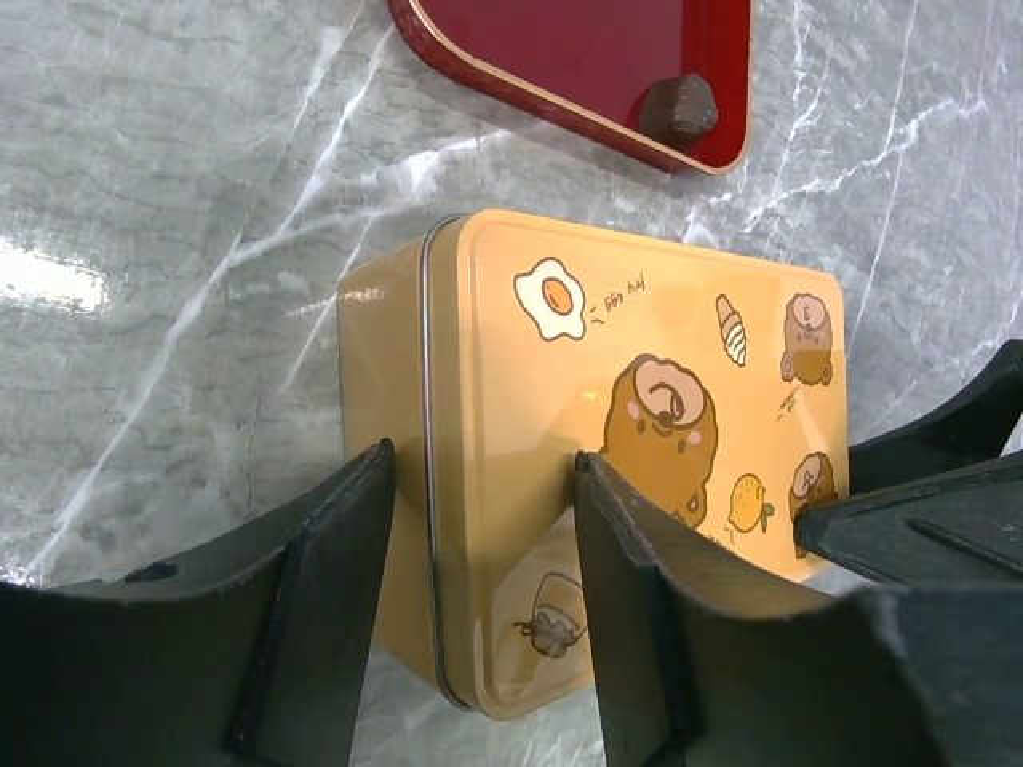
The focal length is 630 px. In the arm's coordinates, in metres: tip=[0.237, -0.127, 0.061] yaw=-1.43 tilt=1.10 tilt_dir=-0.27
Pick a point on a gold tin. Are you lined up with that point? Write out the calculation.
Gold tin: pixel (513, 342)
Spot straight below the gripper: (484, 461)
Gap right in the picture ≈ -0.001 m
Gap up in the picture ≈ 0.026 m
Picture right, in the arm's axes = (cos(yaw), sin(yaw)) = (cos(-1.43), sin(-1.43)) = (0.140, -0.990)
Picture up, in the arm's axes = (-sin(yaw), cos(yaw)) = (0.990, 0.140)
Move = gap right × picture right + gap up × picture up = -0.001 × (0.140, -0.990) + 0.026 × (0.990, 0.140) = (0.026, 0.005) m
Goal = tip + move = (0.237, -0.127) + (0.026, 0.005) = (0.263, -0.122) m
Length of the move = √(0.026² + 0.005²) = 0.026 m
Lined up (within 0.02 m)? 0.026 ≥ 0.02, so no
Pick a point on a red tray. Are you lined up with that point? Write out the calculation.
Red tray: pixel (577, 63)
Spot straight below the gripper: (484, 461)
Gap right in the picture ≈ 0.070 m
Gap up in the picture ≈ 0.147 m
Picture right, in the arm's axes = (cos(yaw), sin(yaw)) = (cos(-1.43), sin(-1.43)) = (0.140, -0.990)
Picture up, in the arm's axes = (-sin(yaw), cos(yaw)) = (0.990, 0.140)
Move = gap right × picture right + gap up × picture up = 0.070 × (0.140, -0.990) + 0.147 × (0.990, 0.140) = (0.155, -0.049) m
Goal = tip + move = (0.237, -0.127) + (0.155, -0.049) = (0.392, -0.176) m
Length of the move = √(0.155² + (-0.049)²) = 0.163 m
Lined up (within 0.02 m)? 0.163 ≥ 0.02, so no
